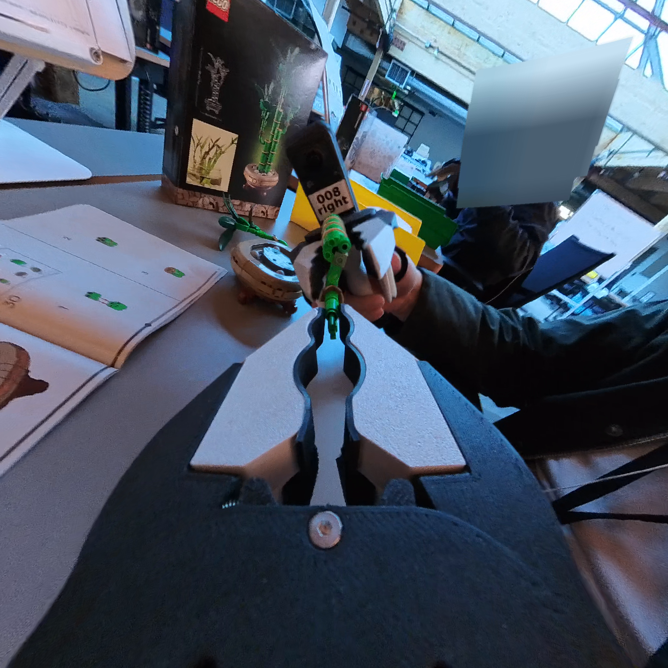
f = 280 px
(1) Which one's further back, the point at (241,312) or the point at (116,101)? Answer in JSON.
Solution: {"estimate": "point at (116,101)"}
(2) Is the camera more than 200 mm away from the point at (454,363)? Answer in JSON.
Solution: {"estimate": true}
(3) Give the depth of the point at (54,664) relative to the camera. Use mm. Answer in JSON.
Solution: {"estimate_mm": 38}
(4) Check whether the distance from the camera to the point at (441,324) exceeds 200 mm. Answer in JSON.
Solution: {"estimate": true}
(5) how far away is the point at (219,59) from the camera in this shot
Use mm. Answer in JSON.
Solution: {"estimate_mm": 350}
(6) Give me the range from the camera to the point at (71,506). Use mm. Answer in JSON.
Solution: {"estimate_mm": 148}
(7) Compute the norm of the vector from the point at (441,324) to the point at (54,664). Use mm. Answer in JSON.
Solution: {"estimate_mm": 360}
